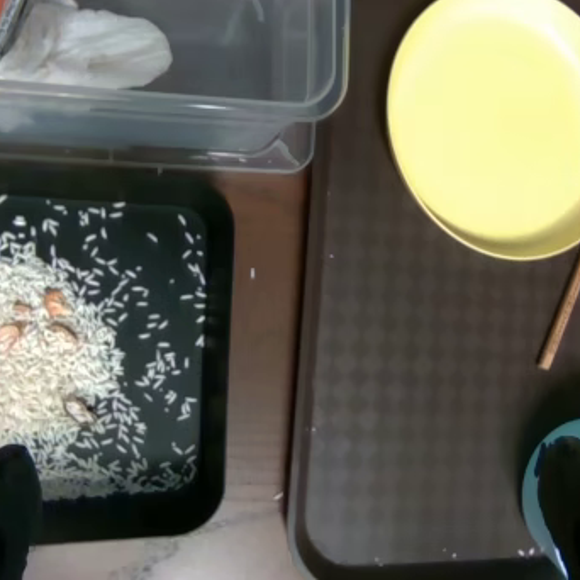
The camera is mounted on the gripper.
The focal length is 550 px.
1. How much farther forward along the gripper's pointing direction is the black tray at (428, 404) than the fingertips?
about 21.7 centimeters
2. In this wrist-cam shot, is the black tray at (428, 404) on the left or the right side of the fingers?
right
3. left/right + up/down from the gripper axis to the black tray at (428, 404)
9.5 centimeters to the right and 16.3 centimeters down
